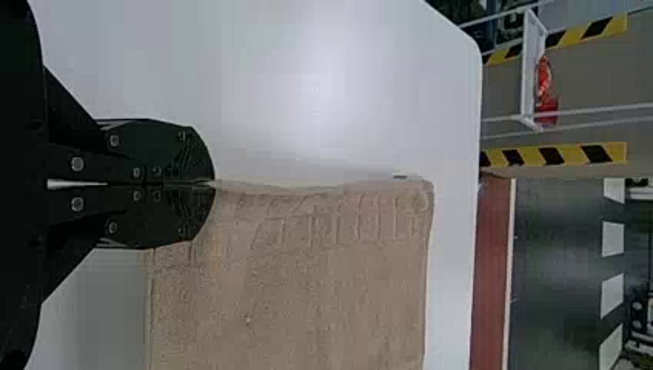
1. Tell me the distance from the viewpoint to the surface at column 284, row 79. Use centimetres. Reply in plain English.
31cm from the camera.
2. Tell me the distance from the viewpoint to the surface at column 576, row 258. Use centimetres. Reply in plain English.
419cm from the camera.
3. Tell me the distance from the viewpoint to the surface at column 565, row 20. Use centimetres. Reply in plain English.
176cm from the camera.
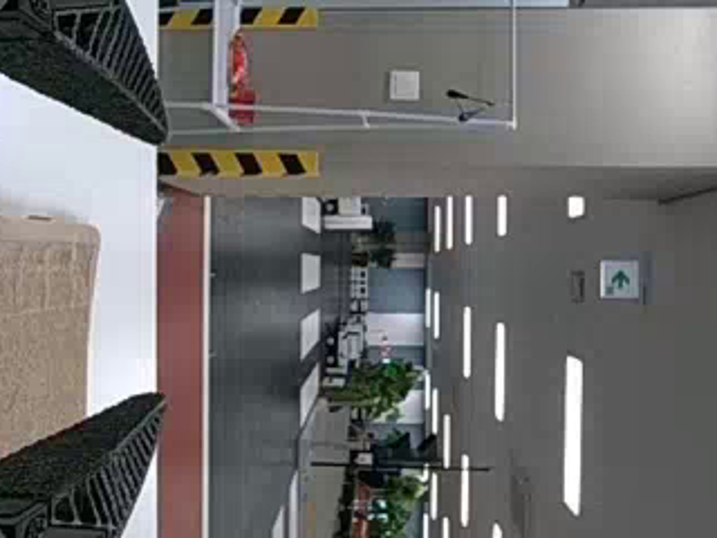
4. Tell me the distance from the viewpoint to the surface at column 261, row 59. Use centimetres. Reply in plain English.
208cm from the camera.
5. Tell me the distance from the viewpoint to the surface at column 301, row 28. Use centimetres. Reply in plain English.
208cm from the camera.
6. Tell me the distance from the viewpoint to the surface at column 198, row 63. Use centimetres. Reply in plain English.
208cm from the camera.
